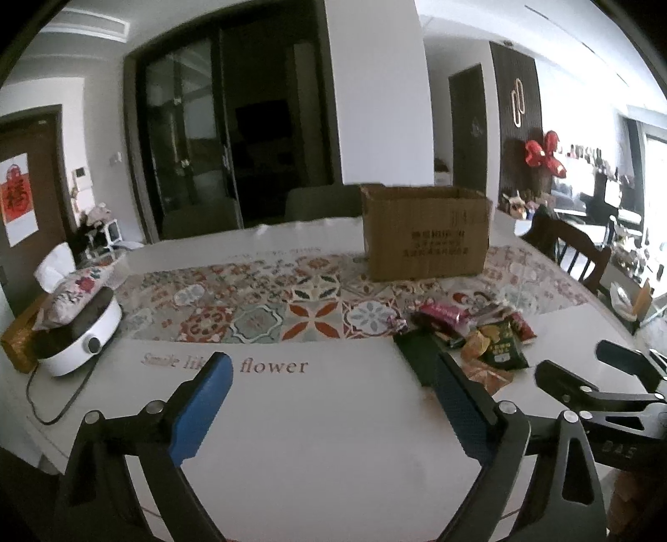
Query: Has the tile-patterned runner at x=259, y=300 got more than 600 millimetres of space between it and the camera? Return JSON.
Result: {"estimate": false}
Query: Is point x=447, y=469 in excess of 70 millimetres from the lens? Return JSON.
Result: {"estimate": true}
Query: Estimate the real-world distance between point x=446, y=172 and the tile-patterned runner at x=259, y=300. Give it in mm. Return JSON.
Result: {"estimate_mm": 3725}
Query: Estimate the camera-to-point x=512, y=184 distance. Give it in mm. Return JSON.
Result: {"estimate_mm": 2119}
